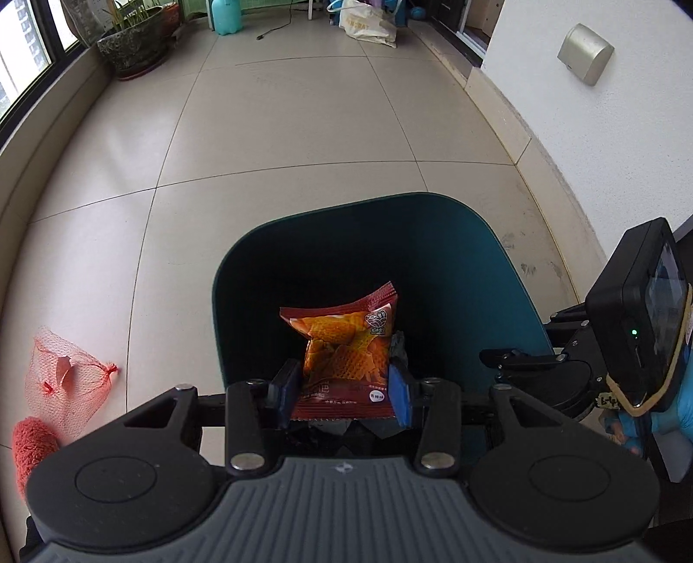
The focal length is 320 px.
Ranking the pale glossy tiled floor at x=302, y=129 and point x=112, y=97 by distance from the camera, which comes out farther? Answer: Point x=112, y=97, by depth.
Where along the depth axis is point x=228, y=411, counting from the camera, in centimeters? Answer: Maybe 8 centimeters.
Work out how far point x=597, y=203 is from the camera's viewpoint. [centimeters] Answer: Roughly 45 centimeters.
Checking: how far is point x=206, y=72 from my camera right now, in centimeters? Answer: Approximately 81 centimeters.
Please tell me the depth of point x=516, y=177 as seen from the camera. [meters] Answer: Close to 0.65 meters.
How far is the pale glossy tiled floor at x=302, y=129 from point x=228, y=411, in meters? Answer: About 0.72 meters.
